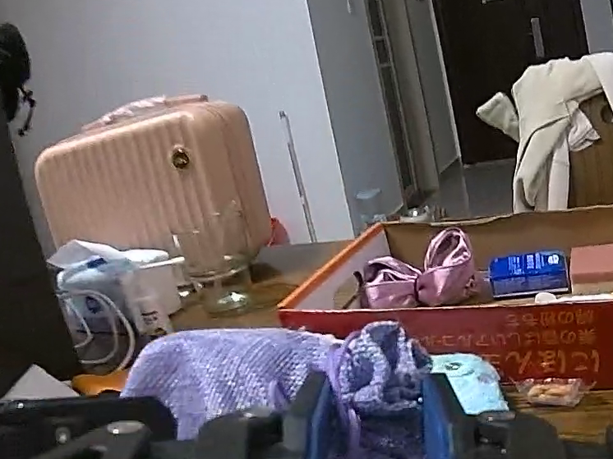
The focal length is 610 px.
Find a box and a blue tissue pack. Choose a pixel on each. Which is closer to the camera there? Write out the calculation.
Box: pixel (605, 341), depth ≈ 38.0 cm
Blue tissue pack: pixel (532, 272), depth ≈ 56.4 cm
Comparison: 38.0 < 56.4
Answer: box
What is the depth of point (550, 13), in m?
4.415
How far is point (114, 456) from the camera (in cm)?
8.1
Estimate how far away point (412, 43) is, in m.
4.241
